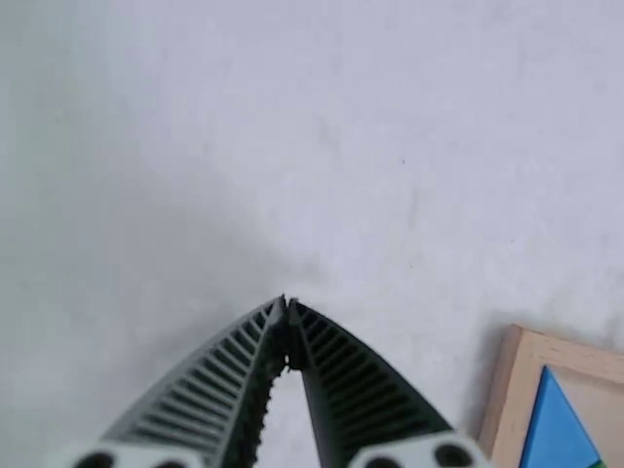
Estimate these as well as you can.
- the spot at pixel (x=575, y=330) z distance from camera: 14 centimetres.
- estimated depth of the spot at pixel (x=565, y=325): 14 centimetres.
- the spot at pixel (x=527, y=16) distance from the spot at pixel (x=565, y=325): 10 centimetres.
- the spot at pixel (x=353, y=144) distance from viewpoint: 14 centimetres.
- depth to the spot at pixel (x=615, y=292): 14 centimetres.
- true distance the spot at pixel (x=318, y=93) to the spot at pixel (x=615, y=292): 11 centimetres.
